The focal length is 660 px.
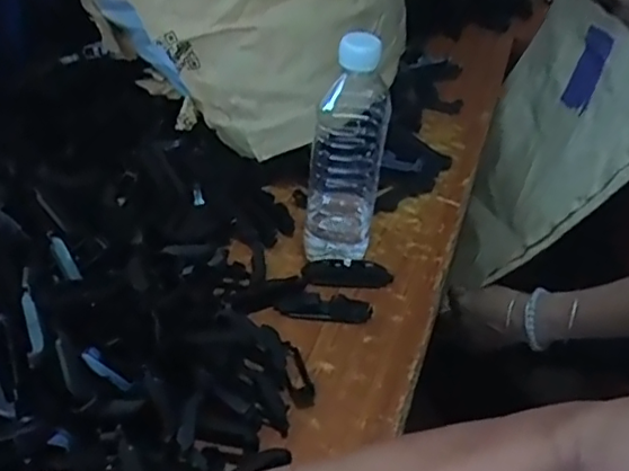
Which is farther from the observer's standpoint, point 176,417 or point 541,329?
point 541,329

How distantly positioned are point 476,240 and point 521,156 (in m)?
0.135

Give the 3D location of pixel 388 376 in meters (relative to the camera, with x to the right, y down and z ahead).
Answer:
(0.060, 0.114, 0.531)

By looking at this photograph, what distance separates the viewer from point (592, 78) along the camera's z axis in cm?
79.1

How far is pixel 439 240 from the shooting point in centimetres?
66.0

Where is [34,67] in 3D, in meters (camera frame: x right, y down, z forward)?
(-0.308, -0.185, 0.723)

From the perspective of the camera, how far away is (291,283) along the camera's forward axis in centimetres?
59.5

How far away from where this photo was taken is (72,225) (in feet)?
1.577

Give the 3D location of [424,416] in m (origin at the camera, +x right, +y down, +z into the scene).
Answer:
(0.151, 0.248, 0.901)

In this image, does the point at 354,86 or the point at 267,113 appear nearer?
the point at 354,86

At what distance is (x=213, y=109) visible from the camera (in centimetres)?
67.1

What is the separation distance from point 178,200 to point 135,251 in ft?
0.544

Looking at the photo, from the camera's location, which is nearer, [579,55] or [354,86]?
[354,86]

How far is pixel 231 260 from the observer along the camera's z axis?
61.2 cm

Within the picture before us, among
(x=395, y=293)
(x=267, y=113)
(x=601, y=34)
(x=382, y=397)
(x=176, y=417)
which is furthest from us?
(x=601, y=34)

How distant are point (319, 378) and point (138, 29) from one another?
14.93 inches

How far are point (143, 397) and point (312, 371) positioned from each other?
0.466ft

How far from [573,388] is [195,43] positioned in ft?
1.944

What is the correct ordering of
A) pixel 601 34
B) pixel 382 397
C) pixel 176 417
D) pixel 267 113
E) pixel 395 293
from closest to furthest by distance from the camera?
1. pixel 176 417
2. pixel 382 397
3. pixel 395 293
4. pixel 267 113
5. pixel 601 34

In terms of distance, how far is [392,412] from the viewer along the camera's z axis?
50.5 cm

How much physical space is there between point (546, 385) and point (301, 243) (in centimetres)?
39.6

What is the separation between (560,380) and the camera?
0.792 m

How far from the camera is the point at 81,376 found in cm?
42.9
